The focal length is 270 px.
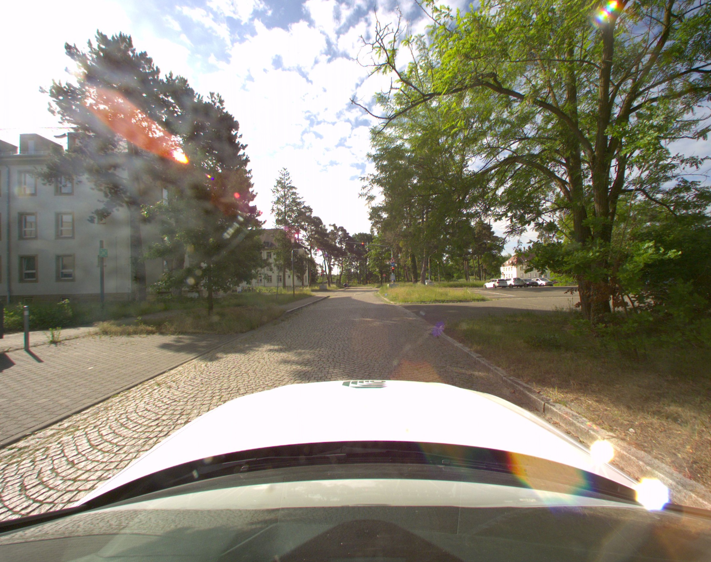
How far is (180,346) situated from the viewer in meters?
7.16

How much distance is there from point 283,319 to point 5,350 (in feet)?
24.3

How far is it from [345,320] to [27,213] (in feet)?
97.2

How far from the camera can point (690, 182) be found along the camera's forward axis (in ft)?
22.5

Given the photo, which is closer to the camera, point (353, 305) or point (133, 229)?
point (353, 305)

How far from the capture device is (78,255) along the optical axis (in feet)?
71.1

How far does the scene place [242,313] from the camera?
466 inches

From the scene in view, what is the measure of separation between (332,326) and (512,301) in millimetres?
13687

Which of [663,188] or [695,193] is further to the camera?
[663,188]

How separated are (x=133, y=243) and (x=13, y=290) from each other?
1019cm

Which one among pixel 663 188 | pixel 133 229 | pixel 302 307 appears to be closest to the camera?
pixel 663 188

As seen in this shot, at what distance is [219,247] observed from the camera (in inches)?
452

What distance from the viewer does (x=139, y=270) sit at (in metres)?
19.0

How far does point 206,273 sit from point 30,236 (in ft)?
83.8

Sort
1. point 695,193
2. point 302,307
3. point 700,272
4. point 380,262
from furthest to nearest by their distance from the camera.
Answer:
point 380,262, point 302,307, point 695,193, point 700,272

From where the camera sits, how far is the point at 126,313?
12835mm

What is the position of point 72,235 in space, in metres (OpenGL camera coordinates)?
(-24.80, 3.70, -22.91)

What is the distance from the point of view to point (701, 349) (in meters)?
4.62

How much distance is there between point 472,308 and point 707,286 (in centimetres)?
880

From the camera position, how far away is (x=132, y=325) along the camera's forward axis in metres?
9.61

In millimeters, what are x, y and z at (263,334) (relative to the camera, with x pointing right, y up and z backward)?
(-3183, -1768, -8715)

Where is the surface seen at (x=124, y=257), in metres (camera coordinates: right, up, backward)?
(-19.14, 1.77, -21.62)

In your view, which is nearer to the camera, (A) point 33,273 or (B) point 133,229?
(B) point 133,229
